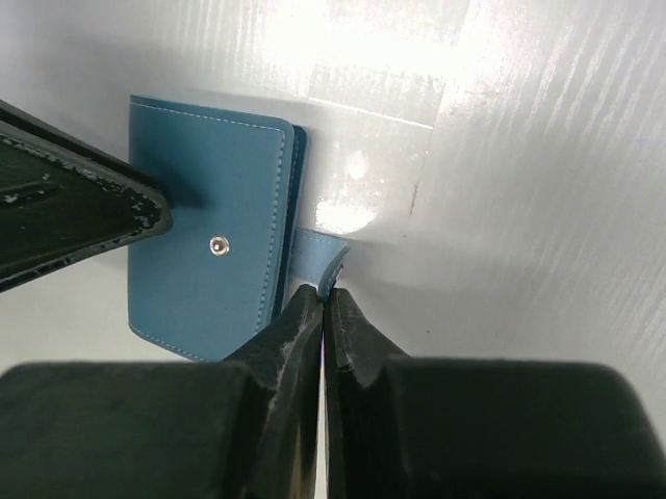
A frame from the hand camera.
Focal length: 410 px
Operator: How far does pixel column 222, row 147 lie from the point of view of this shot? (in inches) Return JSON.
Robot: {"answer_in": 5.9}
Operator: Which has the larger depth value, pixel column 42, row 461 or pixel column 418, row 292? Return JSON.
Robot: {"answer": "pixel column 418, row 292"}
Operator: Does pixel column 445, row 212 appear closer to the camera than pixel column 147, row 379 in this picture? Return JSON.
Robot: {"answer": false}
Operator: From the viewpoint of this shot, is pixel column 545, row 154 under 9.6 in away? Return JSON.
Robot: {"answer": true}
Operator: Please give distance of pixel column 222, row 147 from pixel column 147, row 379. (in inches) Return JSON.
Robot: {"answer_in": 5.2}
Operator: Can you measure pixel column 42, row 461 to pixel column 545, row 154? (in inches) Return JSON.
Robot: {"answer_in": 6.1}
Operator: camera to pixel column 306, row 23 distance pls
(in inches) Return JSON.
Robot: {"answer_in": 5.8}
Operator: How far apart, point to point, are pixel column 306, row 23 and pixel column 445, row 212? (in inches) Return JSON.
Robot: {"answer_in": 3.4}
